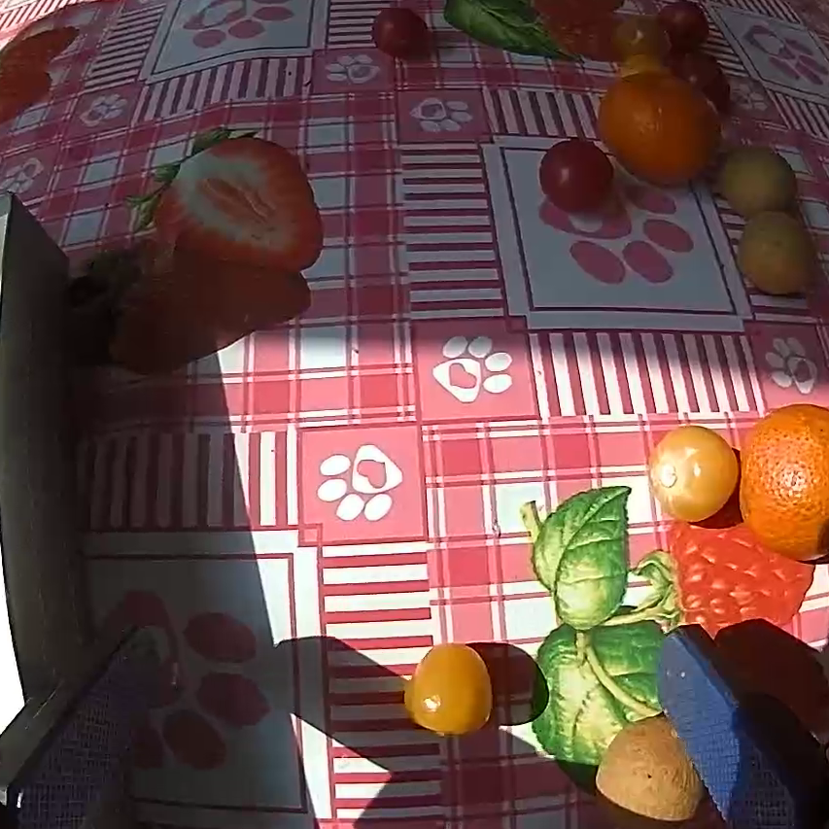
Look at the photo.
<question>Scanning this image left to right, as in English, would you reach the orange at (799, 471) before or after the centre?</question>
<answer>after</answer>
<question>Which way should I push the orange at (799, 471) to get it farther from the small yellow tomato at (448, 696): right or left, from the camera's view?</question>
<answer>right</answer>
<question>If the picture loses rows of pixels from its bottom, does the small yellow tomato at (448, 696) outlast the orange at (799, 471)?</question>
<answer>no</answer>
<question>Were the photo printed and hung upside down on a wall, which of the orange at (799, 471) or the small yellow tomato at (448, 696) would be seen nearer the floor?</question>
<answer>the orange</answer>
